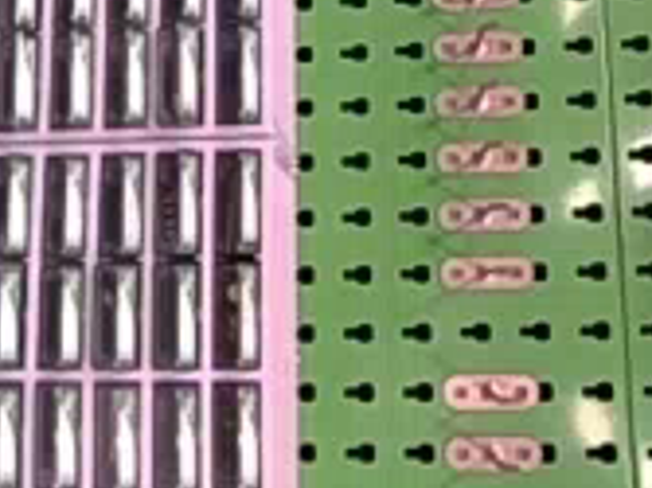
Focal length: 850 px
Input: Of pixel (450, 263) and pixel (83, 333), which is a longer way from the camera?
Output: Pixel (450, 263) is farther.
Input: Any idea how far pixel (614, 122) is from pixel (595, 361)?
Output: Estimated: 0.204 metres.
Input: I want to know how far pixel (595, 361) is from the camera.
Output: 0.716 metres from the camera.
